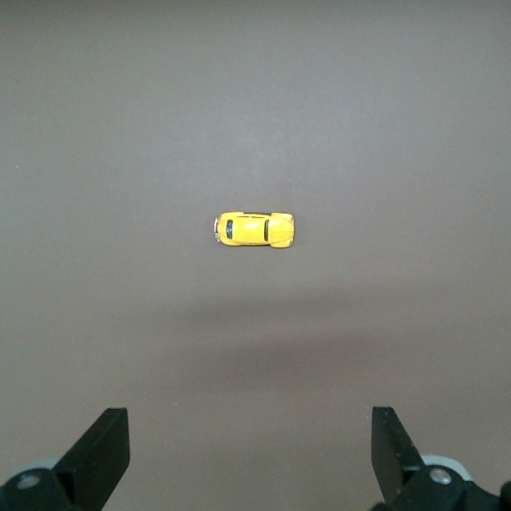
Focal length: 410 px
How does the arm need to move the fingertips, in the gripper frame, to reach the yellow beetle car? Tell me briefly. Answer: Should be 0.047m to the left, 0.070m up and 0.402m forward.
